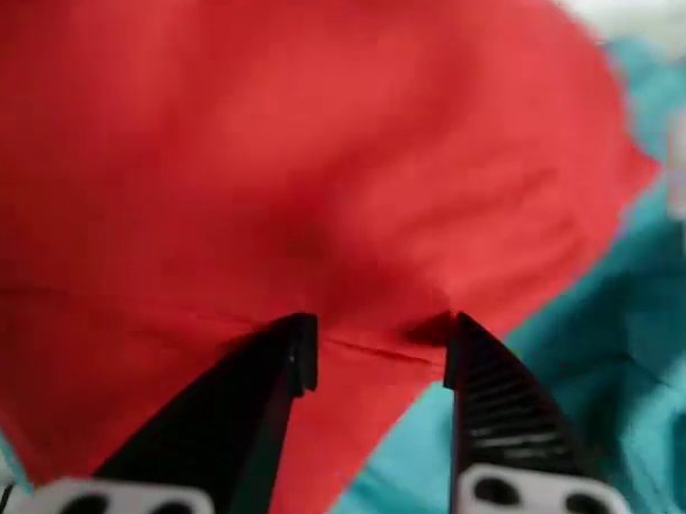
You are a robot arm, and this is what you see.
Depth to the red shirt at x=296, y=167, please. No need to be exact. Roughly 13 cm from the viewpoint.
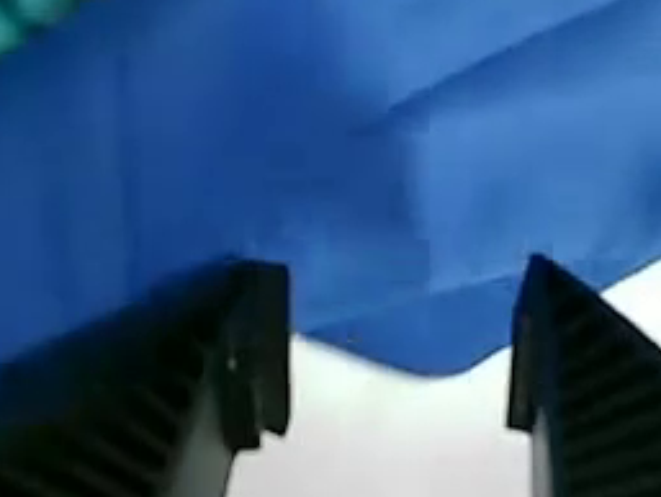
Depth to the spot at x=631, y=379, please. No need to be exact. Roughly 11 cm from the viewpoint.
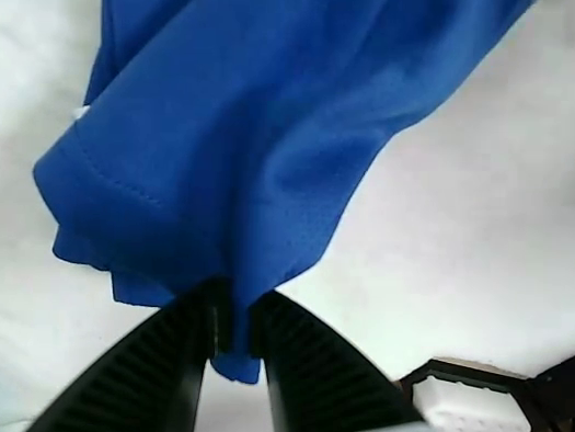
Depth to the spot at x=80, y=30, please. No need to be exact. Roughly 14 cm from the viewpoint.
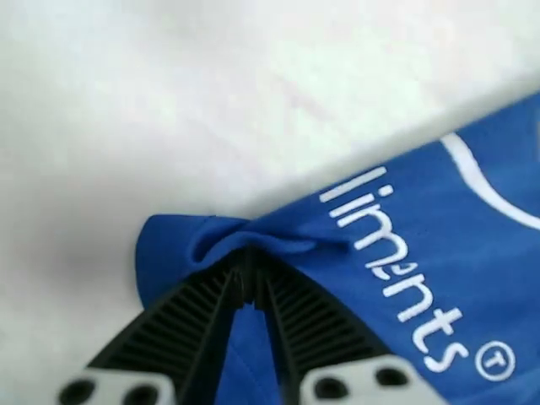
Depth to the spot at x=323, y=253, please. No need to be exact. Roughly 13 cm from the viewpoint.
